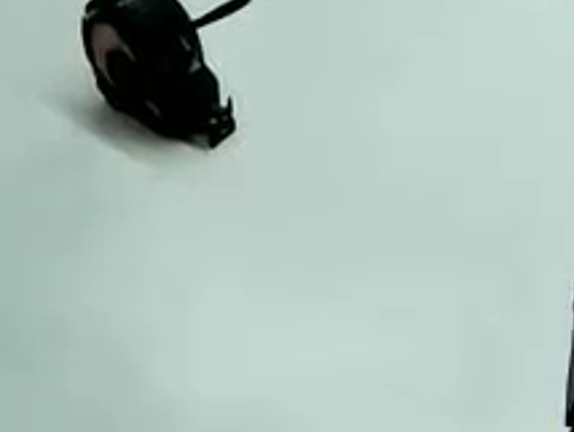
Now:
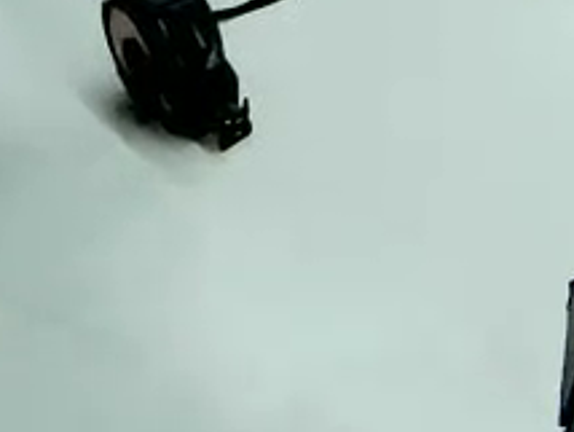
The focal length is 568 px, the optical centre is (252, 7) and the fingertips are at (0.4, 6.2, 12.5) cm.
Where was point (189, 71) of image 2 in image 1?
[173, 76]
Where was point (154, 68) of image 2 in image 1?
[140, 75]
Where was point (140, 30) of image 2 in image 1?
[126, 41]
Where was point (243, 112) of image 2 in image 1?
[227, 112]
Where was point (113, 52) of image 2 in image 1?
[95, 65]
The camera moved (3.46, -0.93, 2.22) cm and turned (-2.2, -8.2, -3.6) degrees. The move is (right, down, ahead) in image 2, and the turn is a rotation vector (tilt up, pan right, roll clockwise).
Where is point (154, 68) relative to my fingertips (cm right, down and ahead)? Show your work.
In image 1: (140, 75)
Lens distortion: small
Corrected for the turn = (140, 75) rotated by (2.2, 8.2, 3.6) degrees = (220, 47)
Parallax in x = 220 - 154 = 66 px
Pixels from centre = 220 - 252 = -32 px
Depth = (focal length * move right - pixels from centre * move ahead) / parallax = (568 * 3.46 - (-32) * 2.22) / 66 = (1965.28 - (-71.04)) / 66 = 2036.32 / 66 = 30.9 cm
Right of the camera = (x - centre x) * depth / focal length = (154 - 252) * 30.9 / 568 = -5.3 cm
Down from the camera = (y - centre y) * depth / focal length = (68 - 7) * 30.9 / 568 = 3.3 cm
From the fingertips = (right, down, depth) - fingertips = (-5.3, 3.3, 30.9) - (0.4, 6.2, 12.5) = (-5.7, -2.9, 18.4) cm
Between the fingers? no
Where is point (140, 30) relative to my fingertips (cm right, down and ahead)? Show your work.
In image 1: (126, 41)
Lens distortion: small
Corrected for the turn = (126, 41) rotated by (2.2, 8.2, 3.6) degrees = (208, 13)
Parallax in x = 208 - 140 = 68 px
Pixels from centre = 208 - 252 = -44 px
Depth = (focal length * move right - pixels from centre * move ahead) / parallax = (568 * 3.46 - (-44) * 2.22) / 68 = (1965.28 - (-97.68)) / 68 = 2062.96 / 68 = 30.3 cm
Right of the camera = (x - centre x) * depth / focal length = (140 - 252) * 30.3 / 568 = -6.0 cm
Down from the camera = (y - centre y) * depth / focal length = (30 - 7) * 30.3 / 568 = 1.2 cm
From the fingertips = (right, down, depth) - fingertips = (-6.0, 1.2, 30.3) - (0.4, 6.2, 12.5) = (-6.4, -5.0, 17.8) cm
Between the fingers? no
